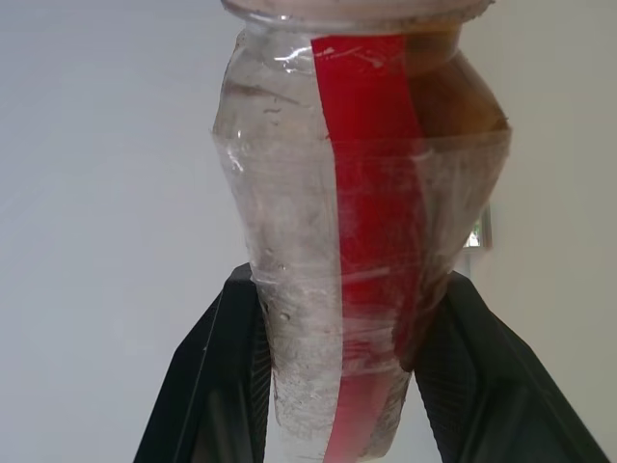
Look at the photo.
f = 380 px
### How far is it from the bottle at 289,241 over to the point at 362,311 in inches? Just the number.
0.7

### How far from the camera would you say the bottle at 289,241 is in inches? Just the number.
2.4

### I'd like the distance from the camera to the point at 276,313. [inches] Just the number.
2.8

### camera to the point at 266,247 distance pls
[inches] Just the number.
2.5

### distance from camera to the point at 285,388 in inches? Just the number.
3.2

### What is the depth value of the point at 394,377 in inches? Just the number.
3.1

